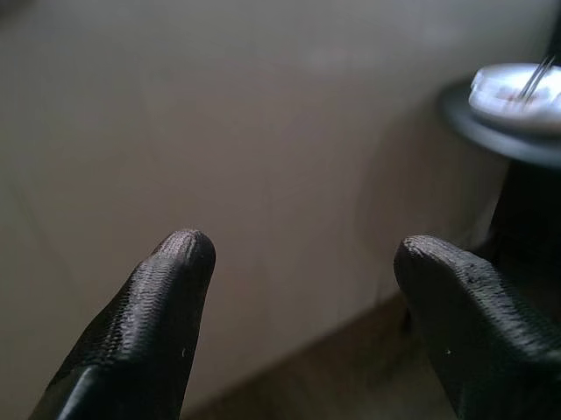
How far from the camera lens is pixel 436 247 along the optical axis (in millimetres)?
91

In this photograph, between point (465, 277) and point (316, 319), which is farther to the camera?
point (316, 319)

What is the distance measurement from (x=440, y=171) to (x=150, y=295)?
1023mm

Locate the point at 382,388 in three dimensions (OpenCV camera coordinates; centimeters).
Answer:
(26.7, 48.1, 94.1)

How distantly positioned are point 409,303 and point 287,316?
0.828 m

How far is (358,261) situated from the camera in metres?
0.951

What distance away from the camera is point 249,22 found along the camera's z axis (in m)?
0.536

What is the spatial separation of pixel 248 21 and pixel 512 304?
1.854 ft

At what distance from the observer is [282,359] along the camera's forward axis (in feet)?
3.136

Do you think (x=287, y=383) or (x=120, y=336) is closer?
(x=120, y=336)

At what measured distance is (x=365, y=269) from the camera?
0.984 m

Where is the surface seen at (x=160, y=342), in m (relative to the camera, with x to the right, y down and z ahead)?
(-0.022, 0.024, 0.064)

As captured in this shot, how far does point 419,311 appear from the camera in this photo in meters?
0.092

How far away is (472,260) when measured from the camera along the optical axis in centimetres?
8.0

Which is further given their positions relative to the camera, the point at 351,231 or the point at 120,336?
the point at 351,231

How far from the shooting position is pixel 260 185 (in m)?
0.679

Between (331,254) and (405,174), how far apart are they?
27.6cm

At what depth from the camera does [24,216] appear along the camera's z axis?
0.496 m

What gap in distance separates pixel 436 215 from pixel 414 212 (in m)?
0.124

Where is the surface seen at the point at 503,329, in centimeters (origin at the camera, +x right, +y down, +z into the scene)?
(3.9, 2.1, 6.2)

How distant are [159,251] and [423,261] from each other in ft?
0.217
